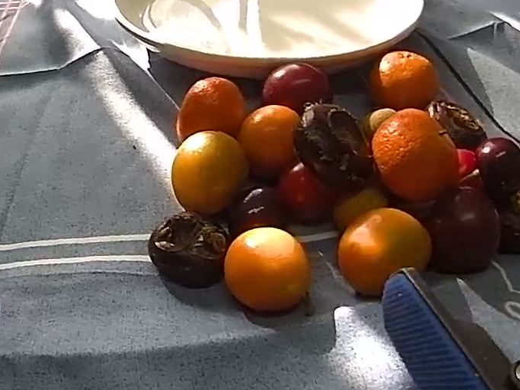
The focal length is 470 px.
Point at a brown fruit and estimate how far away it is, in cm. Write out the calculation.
Position in the image: (190, 250)
Edges: (177, 283), (199, 216)
Apparent size = sqrt((199 - 177)**2 + (283 - 216)**2) = 71 px
Real size ~ 3.2 cm
Distance = focal length * real size / apparent size = 470 * 3.2 / 71 = 21.2 cm
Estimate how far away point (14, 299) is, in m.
0.197
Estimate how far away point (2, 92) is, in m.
0.334
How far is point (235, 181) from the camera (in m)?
0.219
